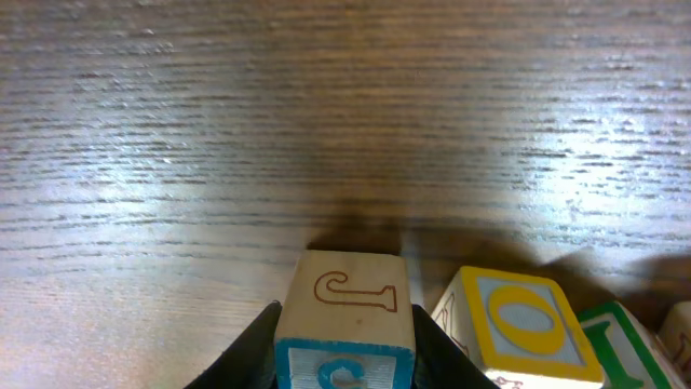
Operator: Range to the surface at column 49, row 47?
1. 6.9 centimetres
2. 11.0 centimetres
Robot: 1. 6.9 centimetres
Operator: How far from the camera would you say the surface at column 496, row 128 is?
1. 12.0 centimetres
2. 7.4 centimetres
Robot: 2. 7.4 centimetres
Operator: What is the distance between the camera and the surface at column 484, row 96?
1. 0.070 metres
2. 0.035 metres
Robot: 1. 0.070 metres
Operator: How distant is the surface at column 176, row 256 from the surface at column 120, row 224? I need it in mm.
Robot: 18 millimetres
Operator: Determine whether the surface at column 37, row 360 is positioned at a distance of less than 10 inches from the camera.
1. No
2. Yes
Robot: 2. Yes
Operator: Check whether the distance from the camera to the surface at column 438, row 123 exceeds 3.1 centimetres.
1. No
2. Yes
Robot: 2. Yes
